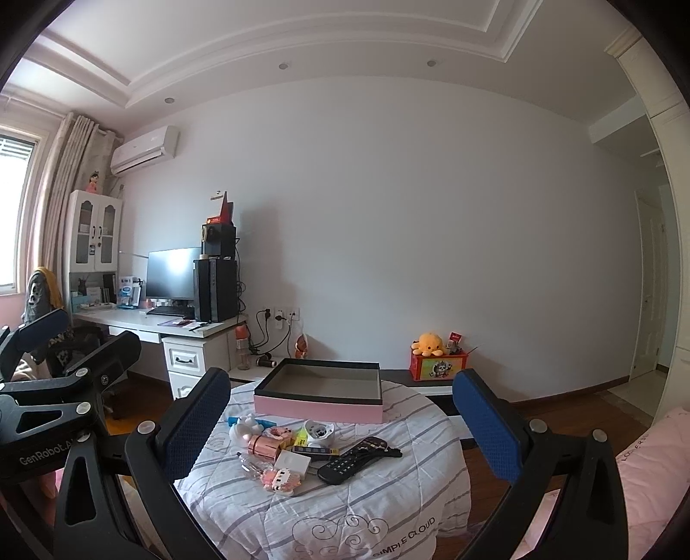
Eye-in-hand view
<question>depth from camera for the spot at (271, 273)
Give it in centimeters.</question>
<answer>Roughly 170.4 cm.</answer>
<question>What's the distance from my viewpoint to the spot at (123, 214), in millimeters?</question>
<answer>Roughly 1831 mm.</answer>
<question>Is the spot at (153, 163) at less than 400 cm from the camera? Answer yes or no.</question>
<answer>Yes</answer>
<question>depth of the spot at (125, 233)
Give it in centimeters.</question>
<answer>Estimated at 183.5 cm.</answer>
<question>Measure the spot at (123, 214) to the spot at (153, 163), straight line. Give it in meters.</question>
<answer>Close to 0.572 m.</answer>
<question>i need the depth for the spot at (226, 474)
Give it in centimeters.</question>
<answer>Approximately 31.7 cm.</answer>
